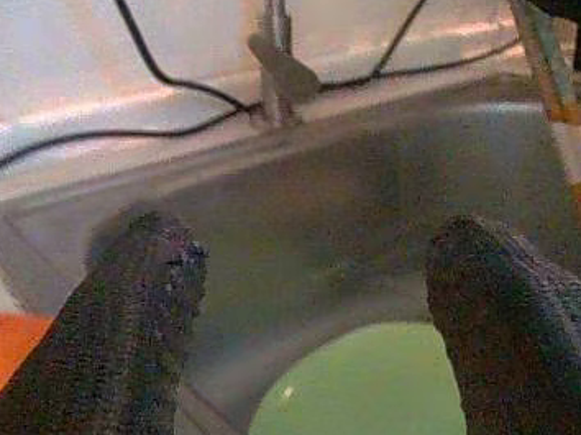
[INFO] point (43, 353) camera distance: 7.0 centimeters
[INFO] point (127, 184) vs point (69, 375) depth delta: 38.1 centimeters
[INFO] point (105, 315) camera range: 7.4 centimeters
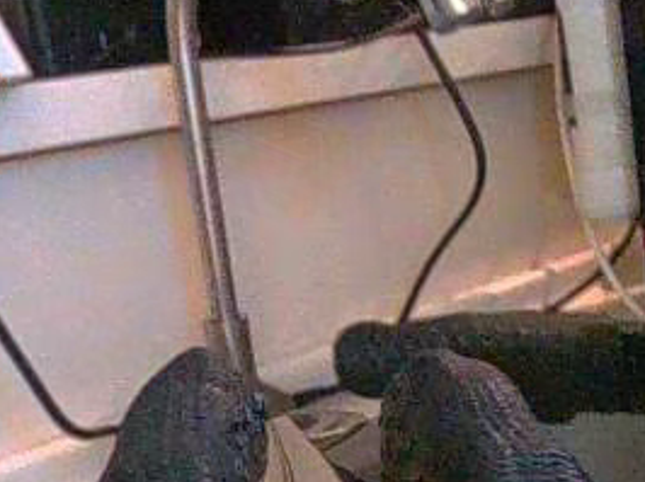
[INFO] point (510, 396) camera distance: 8.9 centimeters
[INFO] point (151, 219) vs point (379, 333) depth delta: 38.6 centimeters
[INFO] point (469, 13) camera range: 41.8 centimeters
